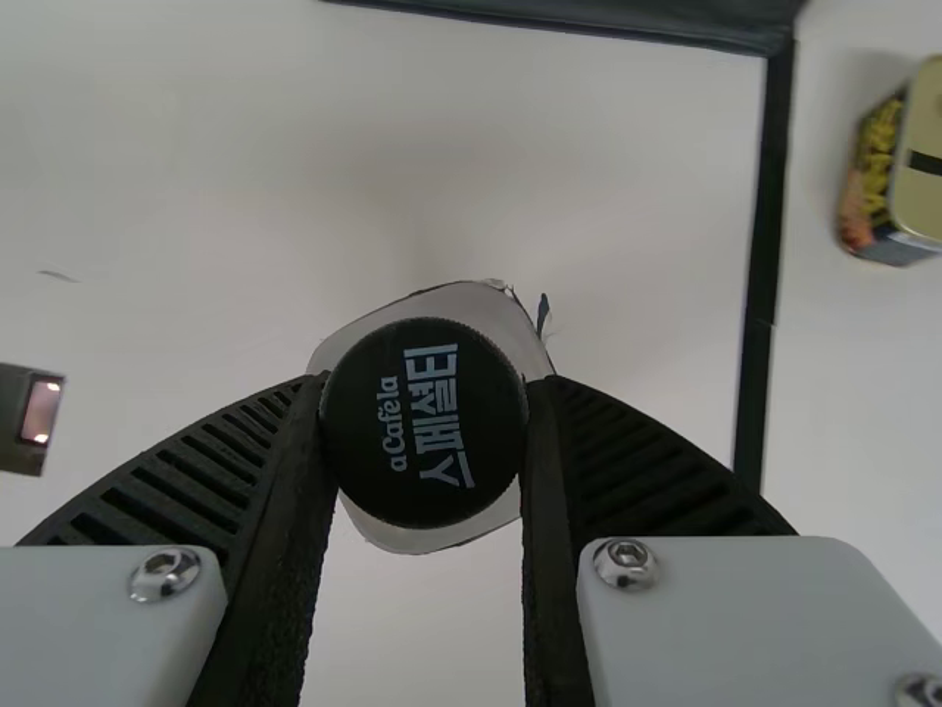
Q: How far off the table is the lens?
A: approximately 326 mm
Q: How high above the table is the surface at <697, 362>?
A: approximately 0 mm
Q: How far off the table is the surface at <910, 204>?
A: approximately 47 mm
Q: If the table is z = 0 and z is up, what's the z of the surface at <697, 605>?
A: approximately 264 mm
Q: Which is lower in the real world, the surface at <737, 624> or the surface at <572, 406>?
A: the surface at <572, 406>
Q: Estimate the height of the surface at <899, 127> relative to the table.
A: approximately 43 mm
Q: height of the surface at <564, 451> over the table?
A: approximately 232 mm
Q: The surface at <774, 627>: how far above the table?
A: approximately 266 mm
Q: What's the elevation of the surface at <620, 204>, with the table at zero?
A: approximately 0 mm
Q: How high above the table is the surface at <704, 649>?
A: approximately 268 mm
